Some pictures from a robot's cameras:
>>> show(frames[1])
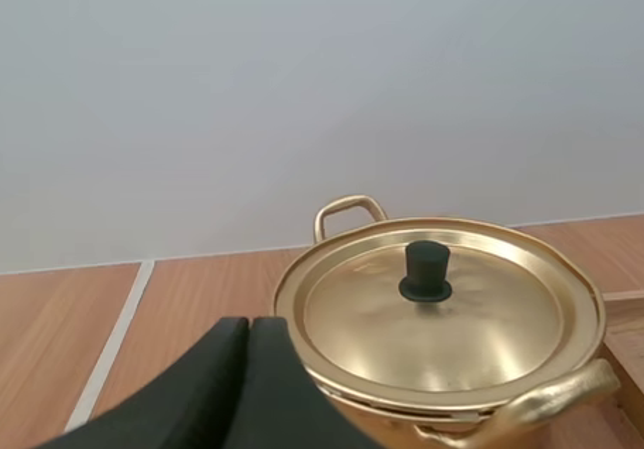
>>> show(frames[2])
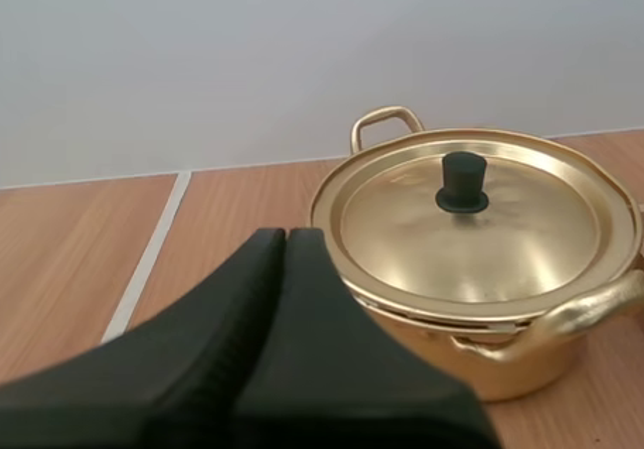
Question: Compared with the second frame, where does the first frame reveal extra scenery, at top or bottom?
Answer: top

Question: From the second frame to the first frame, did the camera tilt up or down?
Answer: up

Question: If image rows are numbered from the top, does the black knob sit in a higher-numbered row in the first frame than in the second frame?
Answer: yes

